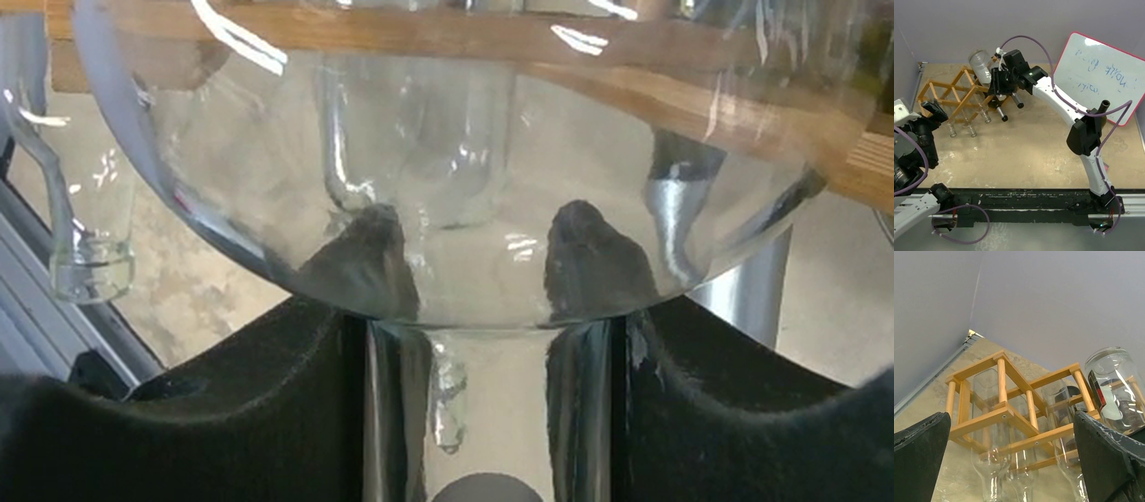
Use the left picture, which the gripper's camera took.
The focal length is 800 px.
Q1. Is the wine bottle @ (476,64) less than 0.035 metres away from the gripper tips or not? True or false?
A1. false

